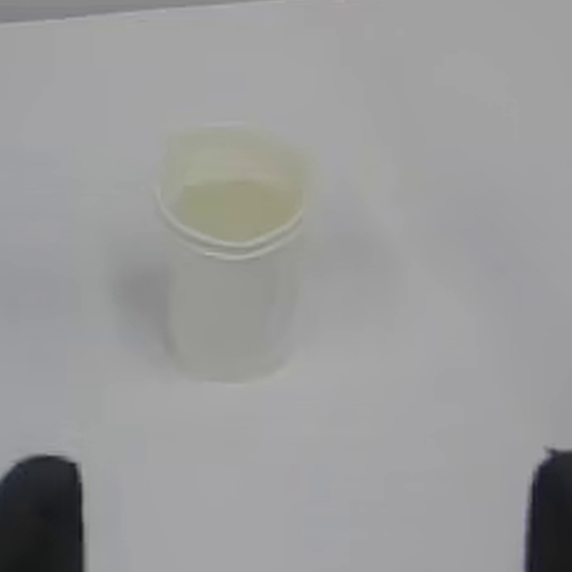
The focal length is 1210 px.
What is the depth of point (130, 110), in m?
0.671
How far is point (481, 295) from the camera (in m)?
0.568
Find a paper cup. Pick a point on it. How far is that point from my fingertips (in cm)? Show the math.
Where the fingertips would meet: at (308, 545), depth ≈ 12.0 cm
Paper cup: at (236, 251), depth ≈ 46.0 cm
Ahead = object depth − fingertip depth = 46.0 − 12.0 = 34.0 cm
Right of the fingertips ≈ -2.1 cm
Down from the fingertips ≈ -2.2 cm
Distance = √(ahead² + right² + down²) = √(34.0² + (-2.1)² + (-2.2)²) = 34.1 cm
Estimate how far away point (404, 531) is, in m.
0.464
